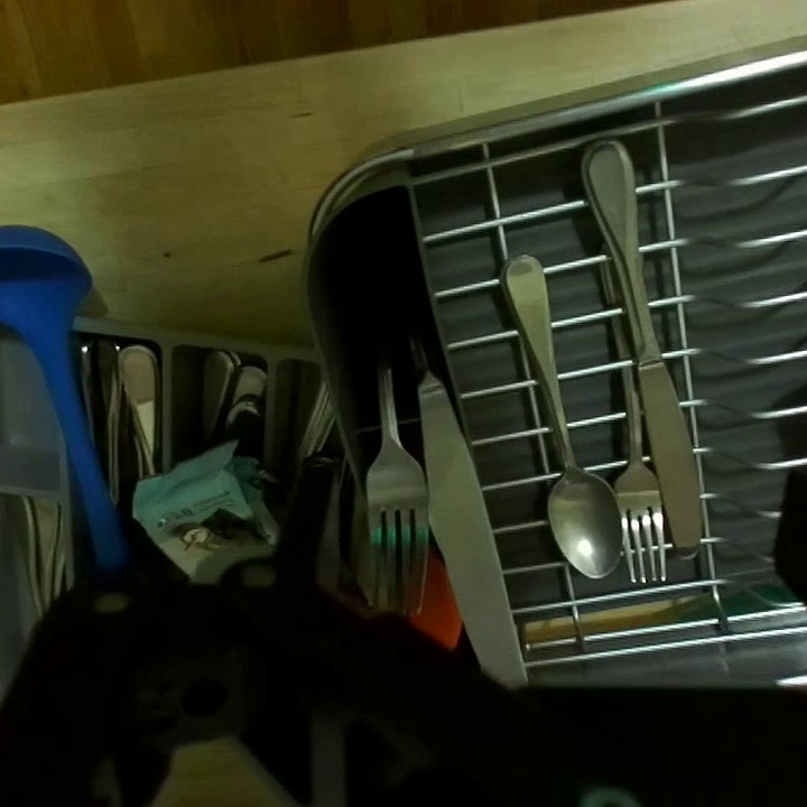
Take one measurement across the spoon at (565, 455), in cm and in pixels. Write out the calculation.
Physical size ≈ 19.1 cm
Edges: (509, 263), (601, 576)
Apparent size = √((601 - 509)² + (576 - 263)²) = 326 px
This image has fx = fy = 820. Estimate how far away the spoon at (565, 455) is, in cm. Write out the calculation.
Distance from the camera = focal length × physical size / apparent size = 820 × 19.1 / 326 = 48.0 cm
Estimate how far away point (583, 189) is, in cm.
42.0
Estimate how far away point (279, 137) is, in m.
0.47
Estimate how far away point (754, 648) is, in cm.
51.0
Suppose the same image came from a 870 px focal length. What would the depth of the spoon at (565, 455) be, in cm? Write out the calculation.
Distance from the camera = focal length × physical size / apparent size = 870 × 19.1 / 326 = 51.0 cm
